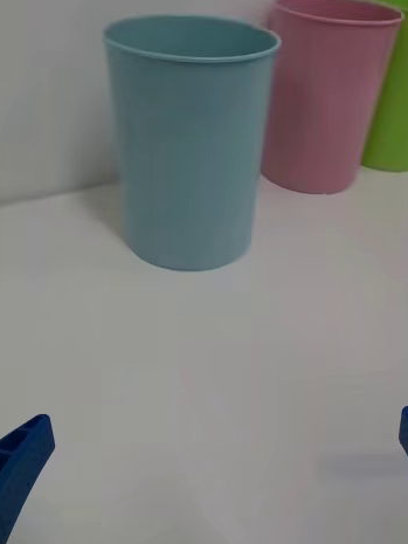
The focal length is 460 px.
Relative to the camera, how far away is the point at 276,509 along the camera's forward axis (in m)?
0.297

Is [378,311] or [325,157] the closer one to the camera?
[378,311]

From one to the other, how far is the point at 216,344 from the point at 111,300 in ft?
0.403

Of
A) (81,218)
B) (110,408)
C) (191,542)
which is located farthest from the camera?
(81,218)

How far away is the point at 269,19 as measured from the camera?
62.4 centimetres

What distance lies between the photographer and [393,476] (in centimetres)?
31.4

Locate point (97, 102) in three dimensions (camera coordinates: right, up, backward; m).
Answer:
(-0.131, 0.210, -0.588)

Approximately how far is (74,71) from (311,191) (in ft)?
1.104

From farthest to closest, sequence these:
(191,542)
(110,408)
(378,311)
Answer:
(378,311), (110,408), (191,542)

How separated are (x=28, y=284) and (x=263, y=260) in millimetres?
255

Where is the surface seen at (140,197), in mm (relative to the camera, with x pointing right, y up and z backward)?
(-63, 75, -471)

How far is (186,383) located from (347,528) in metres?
0.163

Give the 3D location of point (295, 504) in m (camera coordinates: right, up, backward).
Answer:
(0.062, -0.157, -0.299)

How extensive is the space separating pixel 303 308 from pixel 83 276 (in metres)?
0.234

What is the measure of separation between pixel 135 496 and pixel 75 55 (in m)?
0.478

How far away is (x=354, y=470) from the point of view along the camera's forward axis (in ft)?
1.042

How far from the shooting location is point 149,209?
47.4 centimetres

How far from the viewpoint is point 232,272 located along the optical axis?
19.96 inches

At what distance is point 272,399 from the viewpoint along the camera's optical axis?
1.209 ft

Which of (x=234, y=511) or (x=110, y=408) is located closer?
(x=234, y=511)

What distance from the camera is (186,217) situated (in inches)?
18.24

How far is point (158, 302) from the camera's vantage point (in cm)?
46.7

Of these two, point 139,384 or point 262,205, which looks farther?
point 262,205
